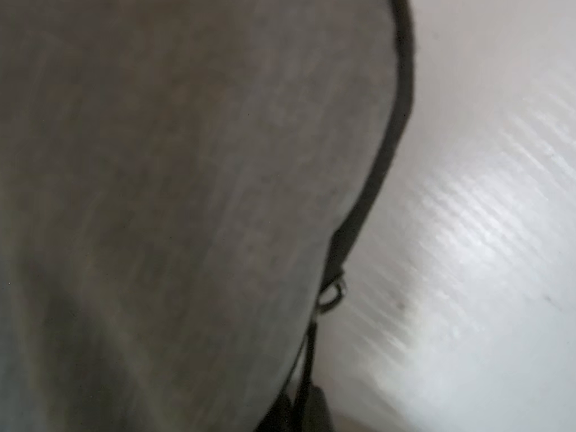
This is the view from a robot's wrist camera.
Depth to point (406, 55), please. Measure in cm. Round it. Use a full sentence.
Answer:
From where the picture was taken, point (406, 55) is about 9 centimeters away.
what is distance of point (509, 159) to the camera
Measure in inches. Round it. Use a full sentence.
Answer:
Measured from the camera, point (509, 159) is 4 inches away.
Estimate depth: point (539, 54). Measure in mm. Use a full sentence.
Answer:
Point (539, 54) has a depth from the camera of 94 millimeters.
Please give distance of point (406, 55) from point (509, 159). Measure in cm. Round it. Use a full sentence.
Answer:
In the real scene, point (406, 55) and point (509, 159) are separated by 4 centimeters, point to point.
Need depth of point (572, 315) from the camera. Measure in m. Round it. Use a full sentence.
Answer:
The range from the camera to point (572, 315) is 0.11 meters.
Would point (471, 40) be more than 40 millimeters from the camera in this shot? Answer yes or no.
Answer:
Yes.
